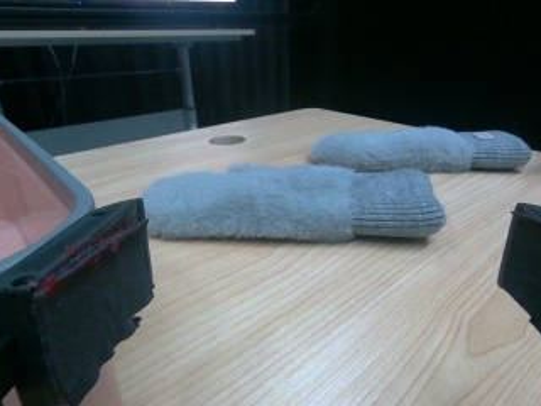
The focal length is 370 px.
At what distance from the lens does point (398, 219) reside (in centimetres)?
23.3

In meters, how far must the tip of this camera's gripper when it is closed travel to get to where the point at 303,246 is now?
0.143

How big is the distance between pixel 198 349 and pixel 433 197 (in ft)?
0.576

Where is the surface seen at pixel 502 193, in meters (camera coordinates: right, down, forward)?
(0.212, -0.008, 0.322)

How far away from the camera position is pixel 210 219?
261 millimetres

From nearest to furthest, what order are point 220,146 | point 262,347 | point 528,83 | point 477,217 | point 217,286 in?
point 262,347 → point 217,286 → point 477,217 → point 220,146 → point 528,83

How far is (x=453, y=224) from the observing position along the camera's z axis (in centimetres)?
27.4

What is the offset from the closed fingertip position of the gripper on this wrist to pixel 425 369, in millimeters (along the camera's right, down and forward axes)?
(52, 66, 45)

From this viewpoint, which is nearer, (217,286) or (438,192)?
(217,286)

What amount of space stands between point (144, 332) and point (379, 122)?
1.667 ft

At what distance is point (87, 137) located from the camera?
1.520 m

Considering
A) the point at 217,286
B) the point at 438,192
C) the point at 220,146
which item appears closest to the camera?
the point at 217,286

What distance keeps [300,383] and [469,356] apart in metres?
0.079

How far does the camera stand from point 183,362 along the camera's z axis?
0.548ft

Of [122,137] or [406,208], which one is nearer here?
[406,208]

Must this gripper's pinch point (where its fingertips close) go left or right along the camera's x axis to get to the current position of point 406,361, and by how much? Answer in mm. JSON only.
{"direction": "right", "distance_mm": 45}

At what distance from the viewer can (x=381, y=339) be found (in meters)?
0.175

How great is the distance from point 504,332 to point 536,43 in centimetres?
54.0

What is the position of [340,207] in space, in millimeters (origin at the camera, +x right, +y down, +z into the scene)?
(49, 3, 254)

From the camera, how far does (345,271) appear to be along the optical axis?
226 millimetres

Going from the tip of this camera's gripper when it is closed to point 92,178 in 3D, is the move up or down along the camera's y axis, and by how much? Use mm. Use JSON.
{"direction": "up", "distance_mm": 33}

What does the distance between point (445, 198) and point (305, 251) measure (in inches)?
6.00

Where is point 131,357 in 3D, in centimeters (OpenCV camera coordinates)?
(-6.4, 7.1, 17.1)

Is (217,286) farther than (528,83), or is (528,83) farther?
(528,83)

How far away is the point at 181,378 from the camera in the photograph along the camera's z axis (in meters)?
0.160

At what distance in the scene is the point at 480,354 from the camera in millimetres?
163

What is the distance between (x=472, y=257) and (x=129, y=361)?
0.210 metres
